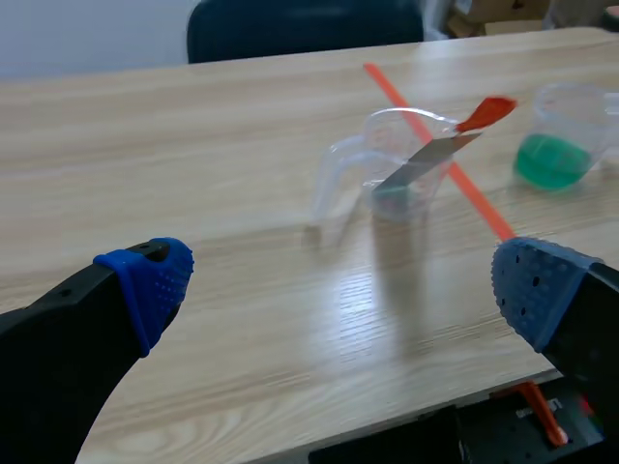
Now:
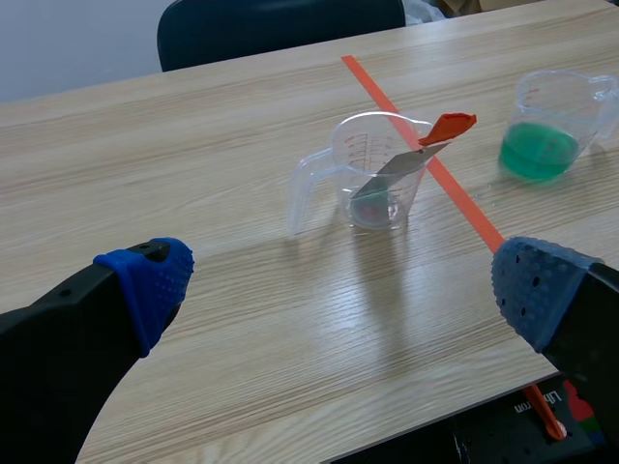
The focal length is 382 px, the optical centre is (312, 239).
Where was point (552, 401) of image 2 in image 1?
[553, 408]
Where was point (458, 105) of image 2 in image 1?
hidden
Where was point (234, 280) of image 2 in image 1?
[256, 259]
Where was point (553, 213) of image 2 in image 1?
[565, 218]
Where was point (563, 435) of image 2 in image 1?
[564, 441]
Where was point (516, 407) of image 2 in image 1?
[518, 412]
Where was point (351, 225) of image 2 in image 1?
[372, 216]
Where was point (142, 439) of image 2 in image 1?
[162, 401]
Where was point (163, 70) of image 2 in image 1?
[190, 62]
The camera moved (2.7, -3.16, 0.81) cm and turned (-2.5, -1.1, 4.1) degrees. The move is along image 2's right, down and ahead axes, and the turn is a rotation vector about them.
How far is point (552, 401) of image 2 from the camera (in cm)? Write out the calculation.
Same point in image 1: (553, 408)
Lens distortion: small
Corrected for the turn = (553, 408) rotated by (2.5, 1.1, -4.1) degrees = (570, 373)
Parallax in y = 373 - 401 = -28 px
Pixels from centre = 373 - 239 = 134 px
Depth = (focal length * move down - pixels from centre * move ahead) / parallax = (382 * (-3.16) - 134 * 0.81) / (-28) = (-1207.12 - 108.54) / (-28) = -1315.66 / (-28) = 47.0 cm
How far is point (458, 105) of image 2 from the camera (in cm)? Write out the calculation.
Same point in image 1: hidden, so can't triangulate
Estimated depth ≈ 51.4 cm
